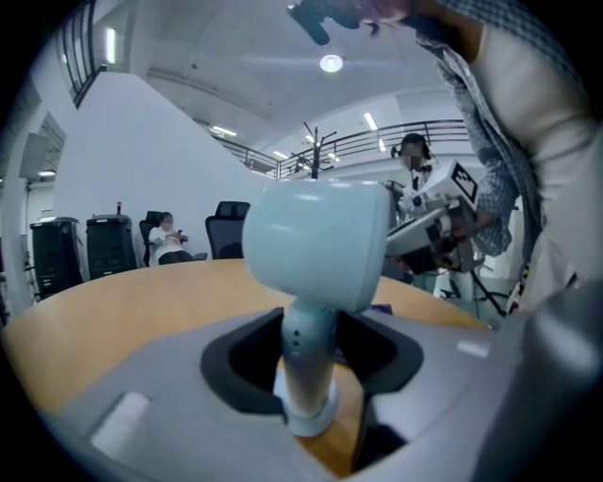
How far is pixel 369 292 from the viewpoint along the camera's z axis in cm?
5.5

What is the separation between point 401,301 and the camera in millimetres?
321

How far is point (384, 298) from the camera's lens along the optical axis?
1.134 feet
